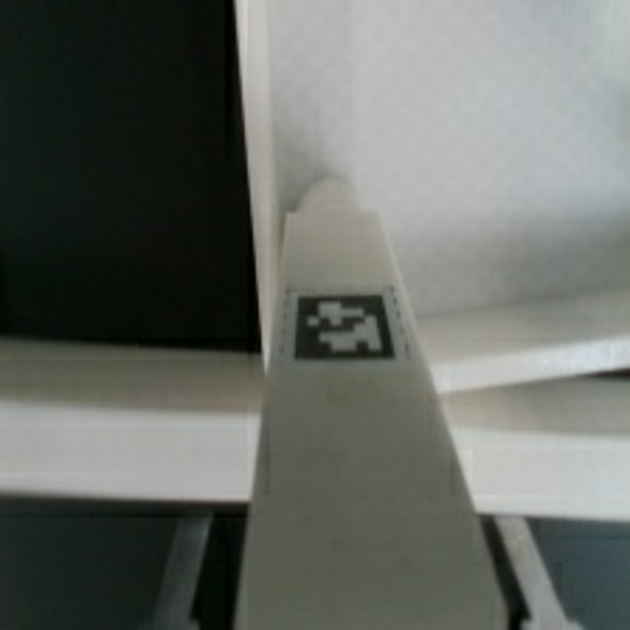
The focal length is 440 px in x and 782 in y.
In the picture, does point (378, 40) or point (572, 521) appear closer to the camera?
point (378, 40)

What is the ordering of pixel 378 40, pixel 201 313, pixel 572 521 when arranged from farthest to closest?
pixel 572 521
pixel 201 313
pixel 378 40

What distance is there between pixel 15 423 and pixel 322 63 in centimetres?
13.2

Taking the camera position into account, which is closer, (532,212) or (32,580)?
(532,212)

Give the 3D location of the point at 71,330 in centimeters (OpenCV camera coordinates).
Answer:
(-10.2, 0.5, 18.4)

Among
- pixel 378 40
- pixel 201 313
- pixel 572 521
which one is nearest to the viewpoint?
pixel 378 40

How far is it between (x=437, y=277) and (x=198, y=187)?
96 millimetres

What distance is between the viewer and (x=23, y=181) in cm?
17.1

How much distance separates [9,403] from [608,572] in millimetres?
256

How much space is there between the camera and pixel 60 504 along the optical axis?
7.86 inches

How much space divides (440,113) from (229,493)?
112 mm

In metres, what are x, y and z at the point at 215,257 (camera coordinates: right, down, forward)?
(-0.042, -0.012, 0.178)

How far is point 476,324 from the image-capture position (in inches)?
6.78

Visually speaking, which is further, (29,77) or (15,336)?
(15,336)

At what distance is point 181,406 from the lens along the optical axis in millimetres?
161

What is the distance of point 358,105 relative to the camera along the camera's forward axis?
0.165m

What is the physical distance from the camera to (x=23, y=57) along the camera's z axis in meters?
0.162

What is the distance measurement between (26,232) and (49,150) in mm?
22

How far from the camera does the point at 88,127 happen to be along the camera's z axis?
0.168m

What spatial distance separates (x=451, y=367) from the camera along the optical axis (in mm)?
157

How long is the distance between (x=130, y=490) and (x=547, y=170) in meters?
0.170

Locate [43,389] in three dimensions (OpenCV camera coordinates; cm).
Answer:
(-10.1, 1.6, 16.3)

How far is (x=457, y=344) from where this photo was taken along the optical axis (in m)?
0.164
